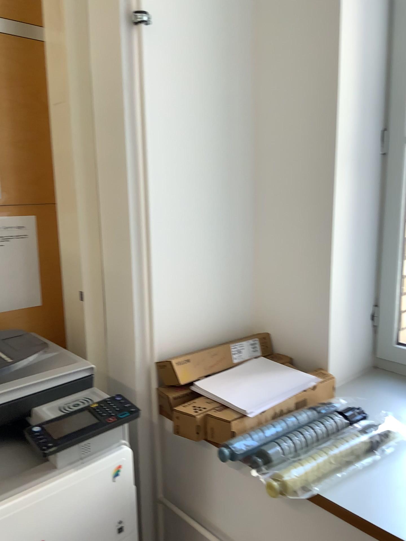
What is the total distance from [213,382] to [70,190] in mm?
704

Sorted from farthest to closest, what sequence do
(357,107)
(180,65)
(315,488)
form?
(357,107)
(180,65)
(315,488)

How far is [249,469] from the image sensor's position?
106cm

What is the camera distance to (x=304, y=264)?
1.47 meters

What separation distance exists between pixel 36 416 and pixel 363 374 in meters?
1.09

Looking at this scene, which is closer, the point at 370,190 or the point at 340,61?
the point at 340,61

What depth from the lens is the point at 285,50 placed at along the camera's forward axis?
1411 millimetres

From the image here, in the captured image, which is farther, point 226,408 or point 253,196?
point 253,196

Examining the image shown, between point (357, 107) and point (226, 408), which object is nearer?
point (226, 408)

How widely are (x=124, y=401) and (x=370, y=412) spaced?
28.2 inches

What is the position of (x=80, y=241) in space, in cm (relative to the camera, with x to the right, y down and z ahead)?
(-37, -7, 136)

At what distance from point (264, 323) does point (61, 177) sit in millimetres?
844

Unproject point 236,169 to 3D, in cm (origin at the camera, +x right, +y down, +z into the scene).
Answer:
(11, -32, 149)

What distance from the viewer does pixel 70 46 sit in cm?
126

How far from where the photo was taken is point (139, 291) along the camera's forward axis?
4.17ft

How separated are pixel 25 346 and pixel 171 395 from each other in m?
0.41

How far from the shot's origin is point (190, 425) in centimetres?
118

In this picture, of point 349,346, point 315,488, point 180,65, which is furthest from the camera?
point 349,346

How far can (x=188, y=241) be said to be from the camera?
1385 millimetres

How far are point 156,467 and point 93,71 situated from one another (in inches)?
46.8

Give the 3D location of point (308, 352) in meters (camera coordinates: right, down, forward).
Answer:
(0.35, 0.29, 1.50)

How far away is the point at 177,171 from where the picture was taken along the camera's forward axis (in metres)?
1.32

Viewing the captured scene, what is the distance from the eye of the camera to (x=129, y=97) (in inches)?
46.6
